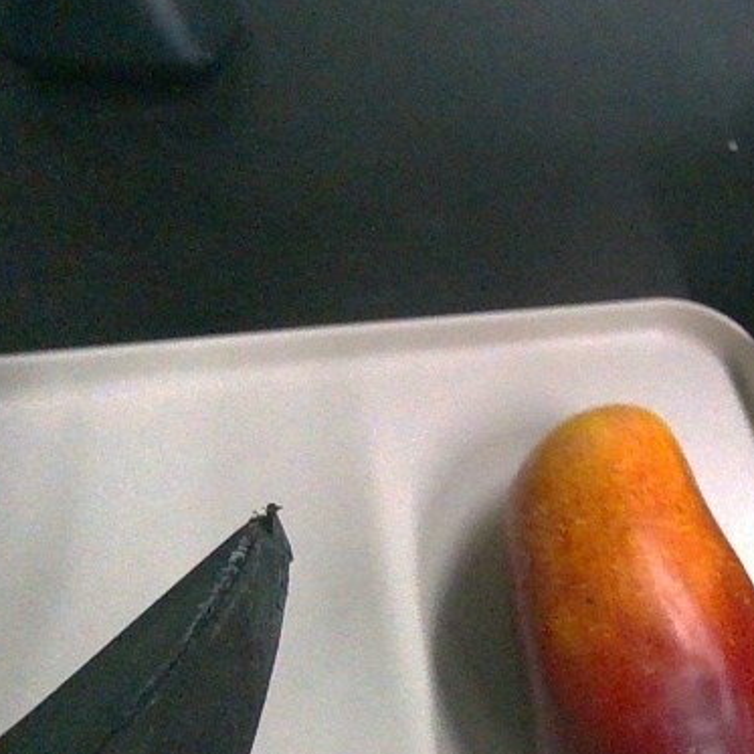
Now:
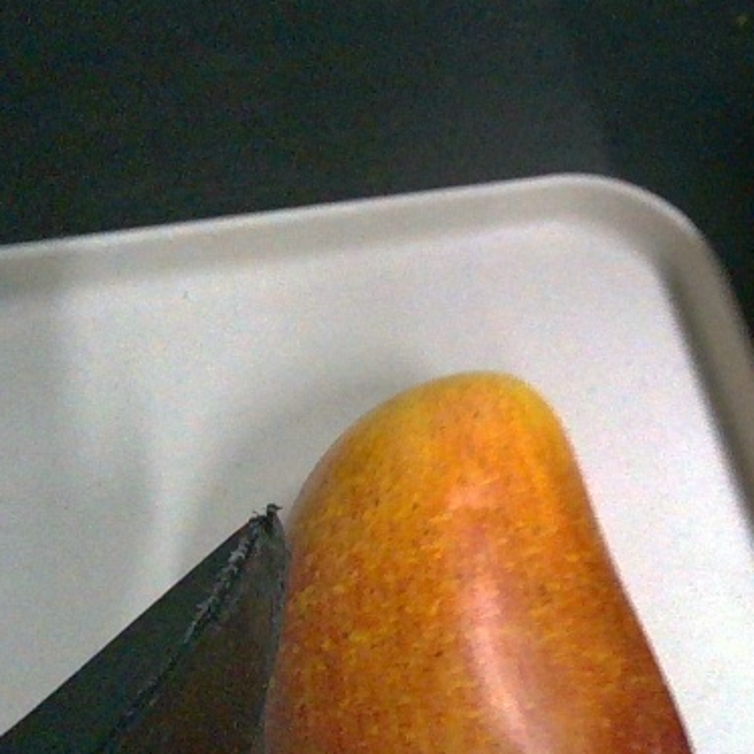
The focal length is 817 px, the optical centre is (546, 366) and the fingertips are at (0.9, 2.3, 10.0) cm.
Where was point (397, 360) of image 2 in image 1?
[554, 411]
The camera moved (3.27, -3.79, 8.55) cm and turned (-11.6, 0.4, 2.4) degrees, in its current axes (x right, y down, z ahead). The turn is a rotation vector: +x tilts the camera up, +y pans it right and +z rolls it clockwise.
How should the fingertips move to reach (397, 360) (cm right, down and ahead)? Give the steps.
Same point in image 1: (554, 411)
Lens distortion: small
With the camera's turn undone = (554, 411) rotated by (11.6, -0.4, -2.4) degrees = (547, 244)
Disparity in x = 547 - 397 = 150 px
Pixels from centre = 547 - 546 = 1 px
Depth = (focal length × move right - pixels from centre × move ahead) / disparity = (817 × 3.27 - 1 × 8.55) / 150 = (2671.59 - 8.55) / 150 = 2663.04 / 150 = 17.8 cm
Right of the camera = (x - centre x) × depth / focal length = (397 - 546) × 17.8 / 817 = -3.2 cm
Down from the camera = (y - centre y) × depth / focal length = (360 - 366) × 17.8 / 817 = -0.1 cm
Offset = (right, down, depth) - fingertips = (-3.2, -0.1, 17.8) - (0.9, 2.3, 10.0) = (-4.1, -2.4, 7.8) cm
Would closing now pinch that exact spot? no
